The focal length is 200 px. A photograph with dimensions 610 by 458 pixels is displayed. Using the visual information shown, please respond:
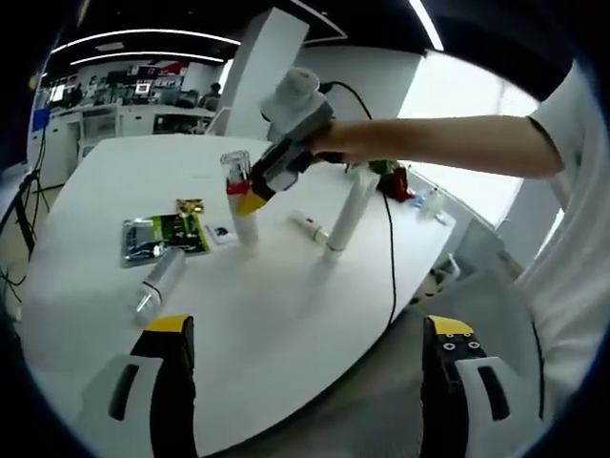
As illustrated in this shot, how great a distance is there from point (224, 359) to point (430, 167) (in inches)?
101.18

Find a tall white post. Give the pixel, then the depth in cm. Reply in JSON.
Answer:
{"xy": [347, 209], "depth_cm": 34.0}

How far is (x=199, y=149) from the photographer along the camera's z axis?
718 millimetres

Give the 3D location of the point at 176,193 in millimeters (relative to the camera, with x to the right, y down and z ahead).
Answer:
(-318, -86, 406)

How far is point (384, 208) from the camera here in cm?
85.1

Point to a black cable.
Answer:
(392, 249)

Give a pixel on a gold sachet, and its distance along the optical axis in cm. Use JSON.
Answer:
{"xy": [191, 205], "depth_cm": 38.7}

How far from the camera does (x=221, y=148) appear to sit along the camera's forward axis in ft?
2.685

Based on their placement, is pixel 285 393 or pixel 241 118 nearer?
pixel 285 393

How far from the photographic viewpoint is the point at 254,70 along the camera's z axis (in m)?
2.106

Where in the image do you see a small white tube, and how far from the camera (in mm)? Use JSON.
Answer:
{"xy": [310, 225], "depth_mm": 436}

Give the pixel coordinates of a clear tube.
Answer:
[159, 277]

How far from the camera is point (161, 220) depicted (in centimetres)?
31.1

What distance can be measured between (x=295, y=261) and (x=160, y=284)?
0.235 metres

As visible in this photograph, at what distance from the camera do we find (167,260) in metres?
0.225

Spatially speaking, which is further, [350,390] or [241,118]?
[241,118]

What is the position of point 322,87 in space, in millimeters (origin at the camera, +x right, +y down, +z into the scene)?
(17, -174, 204)

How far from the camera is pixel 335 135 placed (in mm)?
224

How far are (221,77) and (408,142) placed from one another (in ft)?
20.344

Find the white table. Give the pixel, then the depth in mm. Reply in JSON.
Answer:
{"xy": [286, 315], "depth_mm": 262}

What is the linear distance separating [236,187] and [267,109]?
0.113m

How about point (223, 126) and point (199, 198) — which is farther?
point (223, 126)

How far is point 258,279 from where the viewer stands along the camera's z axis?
301mm
